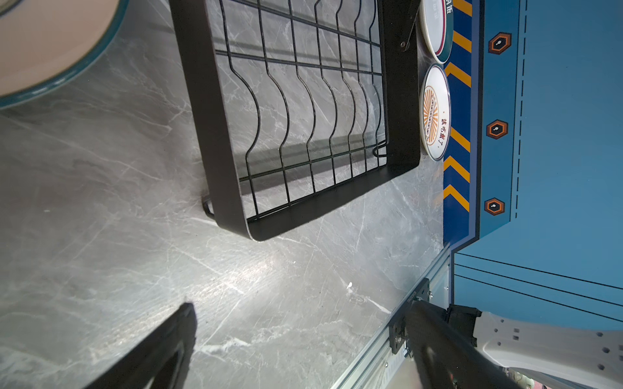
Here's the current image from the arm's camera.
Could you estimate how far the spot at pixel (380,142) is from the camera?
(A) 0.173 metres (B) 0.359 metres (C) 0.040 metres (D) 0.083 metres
B

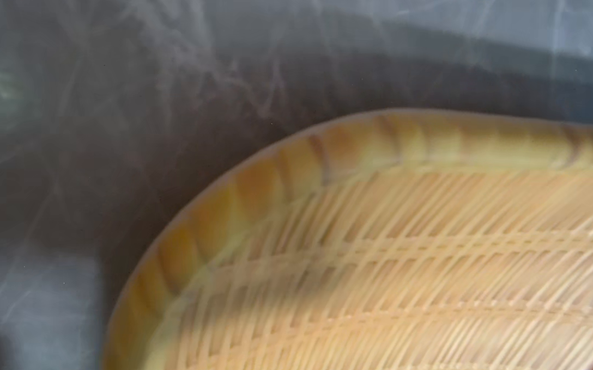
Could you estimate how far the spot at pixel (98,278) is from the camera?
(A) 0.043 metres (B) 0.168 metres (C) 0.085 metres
C

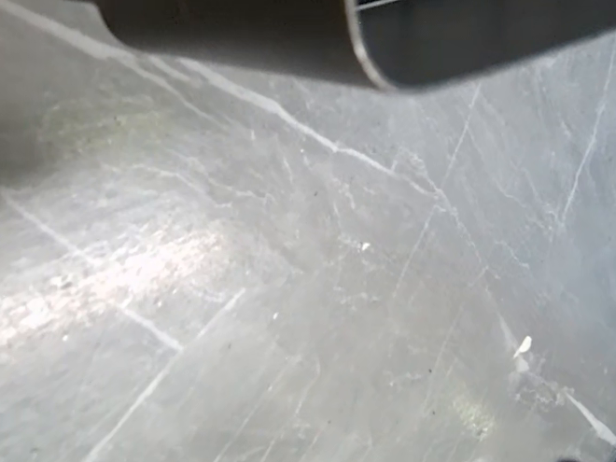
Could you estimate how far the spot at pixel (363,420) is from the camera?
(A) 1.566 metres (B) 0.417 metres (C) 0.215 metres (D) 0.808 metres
C

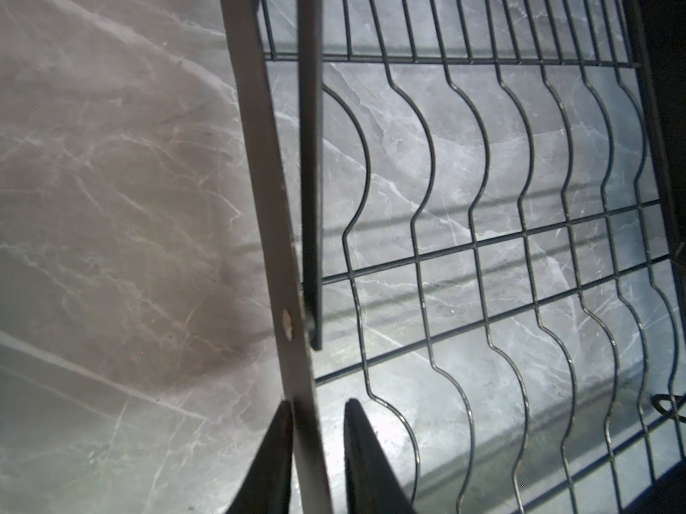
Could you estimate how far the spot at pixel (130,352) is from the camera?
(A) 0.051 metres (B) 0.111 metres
B

